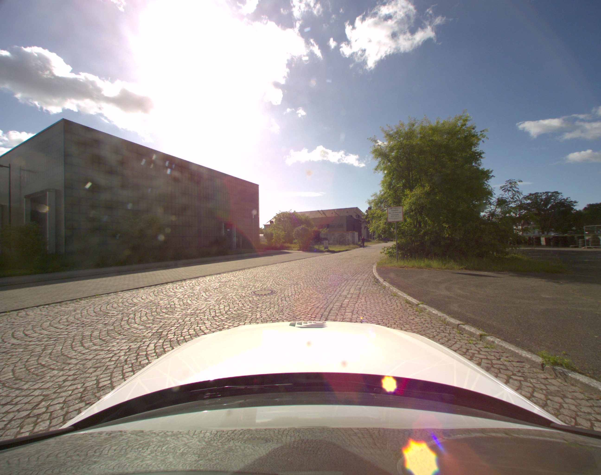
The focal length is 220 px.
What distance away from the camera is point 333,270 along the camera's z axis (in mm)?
10445

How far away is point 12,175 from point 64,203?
12011mm

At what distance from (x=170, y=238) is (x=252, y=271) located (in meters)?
13.4

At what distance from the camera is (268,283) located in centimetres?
752

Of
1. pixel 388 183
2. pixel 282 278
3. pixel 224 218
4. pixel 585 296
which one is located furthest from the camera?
pixel 224 218

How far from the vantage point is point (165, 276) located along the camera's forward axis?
9280 mm

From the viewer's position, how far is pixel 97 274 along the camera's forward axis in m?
9.97

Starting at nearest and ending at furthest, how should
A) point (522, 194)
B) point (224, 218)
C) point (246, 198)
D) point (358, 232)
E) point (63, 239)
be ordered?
point (522, 194) < point (63, 239) < point (224, 218) < point (246, 198) < point (358, 232)

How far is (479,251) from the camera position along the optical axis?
36.7 feet

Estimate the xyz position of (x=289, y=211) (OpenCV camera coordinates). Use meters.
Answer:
(-3.03, -4.76, 43.59)

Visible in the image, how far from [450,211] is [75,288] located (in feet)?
52.8

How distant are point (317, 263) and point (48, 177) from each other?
72.6 feet

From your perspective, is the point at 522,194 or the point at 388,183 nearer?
the point at 522,194

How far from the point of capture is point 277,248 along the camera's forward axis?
28.8m

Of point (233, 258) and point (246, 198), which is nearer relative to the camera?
point (233, 258)

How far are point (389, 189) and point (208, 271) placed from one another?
11.4 m

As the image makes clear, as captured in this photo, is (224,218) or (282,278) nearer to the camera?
(282,278)

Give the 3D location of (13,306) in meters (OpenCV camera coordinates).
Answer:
(-6.70, 1.59, 5.17)

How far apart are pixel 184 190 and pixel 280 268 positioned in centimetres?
1928

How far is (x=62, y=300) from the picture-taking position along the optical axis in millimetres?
5685

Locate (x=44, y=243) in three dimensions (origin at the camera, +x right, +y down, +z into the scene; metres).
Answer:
(-14.24, 0.41, 12.33)

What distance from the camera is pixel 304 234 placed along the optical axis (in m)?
28.0

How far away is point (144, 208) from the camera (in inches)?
836
